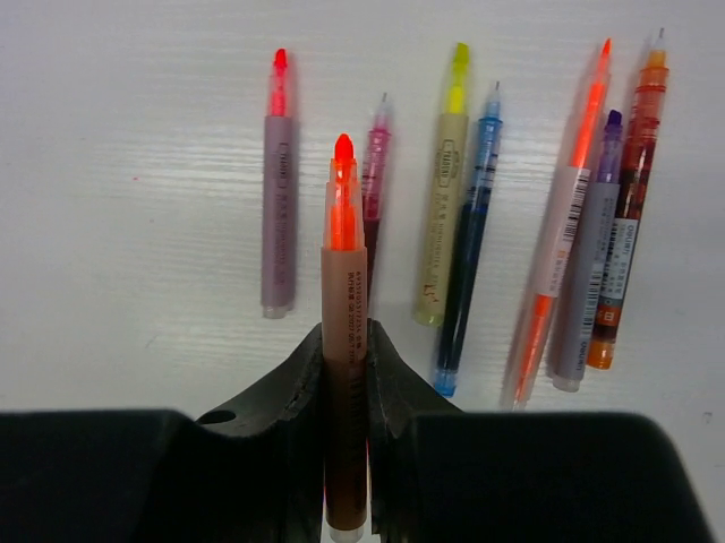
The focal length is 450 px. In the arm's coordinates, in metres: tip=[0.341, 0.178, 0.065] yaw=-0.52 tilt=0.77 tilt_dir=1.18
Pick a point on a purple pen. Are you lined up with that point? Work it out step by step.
Purple pen: pixel (280, 172)
Going straight down, the gripper lands at: (364, 311)
Error right in the picture: about -0.031 m
Error up in the picture: about 0.056 m
Picture right, in the arm's axes = (cos(yaw), sin(yaw)) = (cos(-0.52), sin(-0.52)) = (0.868, -0.497)
Picture up, in the arm's axes = (-sin(yaw), cos(yaw)) = (0.497, 0.868)
Move = error right * picture right + error up * picture up = -0.031 * (0.868, -0.497) + 0.056 * (0.497, 0.868) = (0.001, 0.064) m
Goal = tip + move = (0.341, 0.178) + (0.001, 0.064) = (0.342, 0.242) m
Length of the move = sqrt(0.001^2 + 0.064^2) = 0.064 m
Lined up (within 0.02 m)? 0.064 >= 0.02, so no
